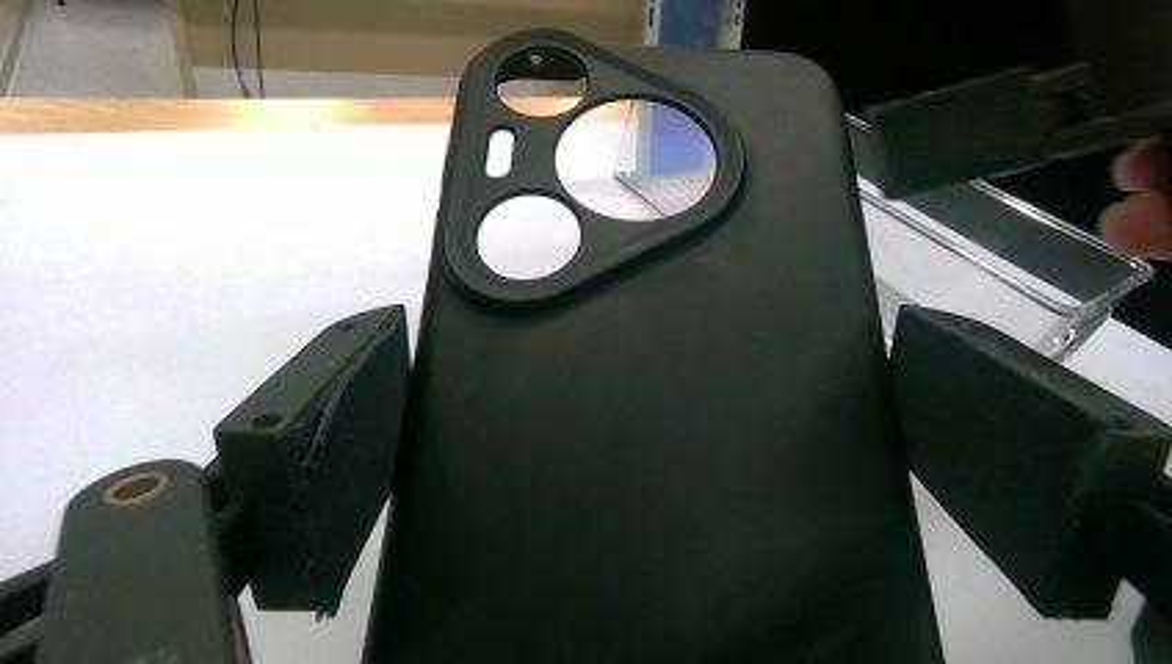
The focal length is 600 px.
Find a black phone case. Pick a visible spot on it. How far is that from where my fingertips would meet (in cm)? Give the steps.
Where the fingertips would meet: at (640, 366), depth ~ 11.2 cm
Black phone case: at (656, 515), depth ~ 8.3 cm
Ahead = object depth - fingertip depth = 8.3 - 11.2 = -2.9 cm
Right of the fingertips ~ -0.1 cm
Down from the fingertips ~ 1.9 cm
Straight-line distance = sqrt(ahead**2 + right**2 + down**2) = sqrt((-2.9)**2 + (-0.1)**2 + 1.9**2) = 3.5 cm
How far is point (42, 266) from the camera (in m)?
0.23
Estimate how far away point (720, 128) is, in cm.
10.2
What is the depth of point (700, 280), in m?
0.10
